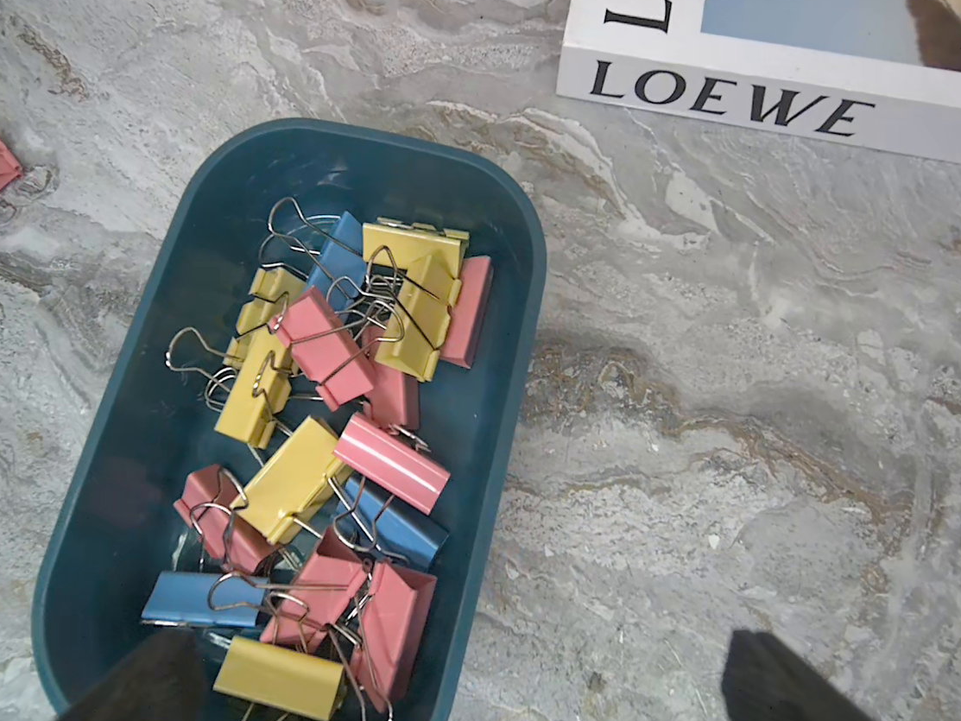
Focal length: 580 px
### In a horizontally flipped, selfie-style version of this photo, is the book at column 837, row 3 on the left or right?
left

### If someone named the wrong side of the book at column 837, row 3 for the binder clips at column 316, row 440 from the camera's view, which side would the error say: right or left?
right

### Calling sorted(objects, key=lambda o: o.y) on pixel coordinates with y pointing down, which is first, the binder clips at column 316, row 440 or the book at column 837, row 3?
the book

### Would the binder clips at column 316, row 440 be cut away before the middle if you cropped the photo bit by bit from its right side?
no

### Picture a shutter sliding down over the image from the top. Which gets covered first: the binder clips at column 316, row 440 or the book at column 837, row 3?
the book

